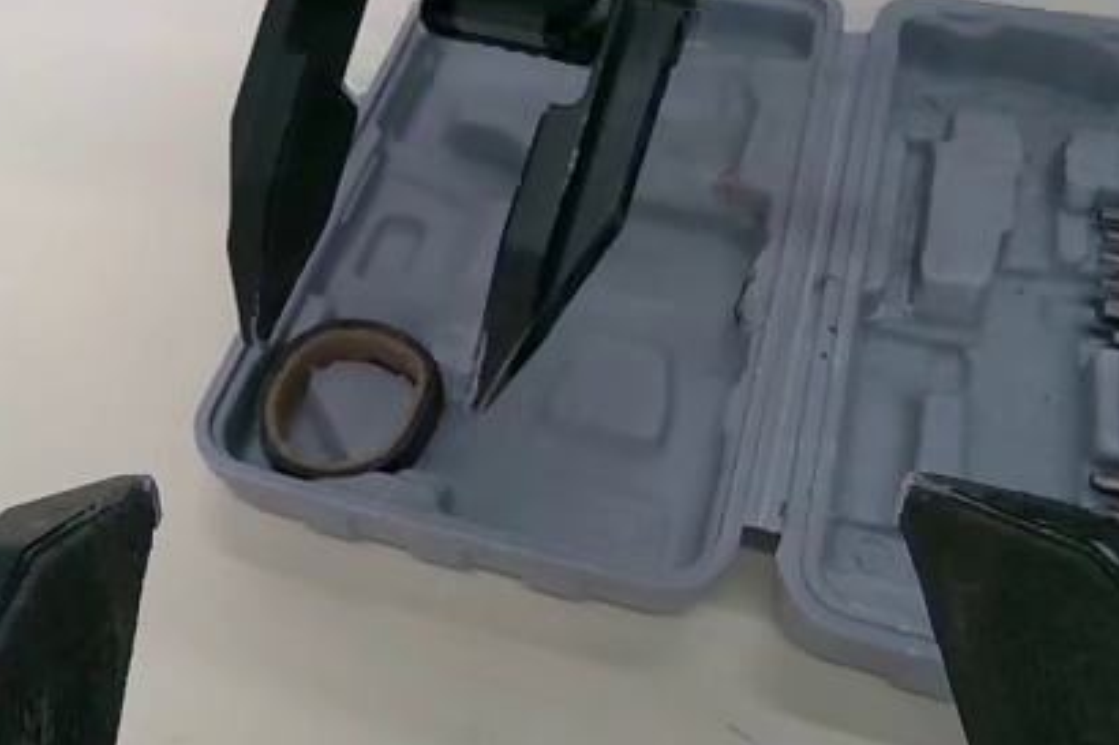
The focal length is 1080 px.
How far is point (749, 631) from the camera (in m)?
0.22
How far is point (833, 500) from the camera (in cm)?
21.9
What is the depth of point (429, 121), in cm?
30.1
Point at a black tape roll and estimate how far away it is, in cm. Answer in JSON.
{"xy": [339, 342], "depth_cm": 25.3}
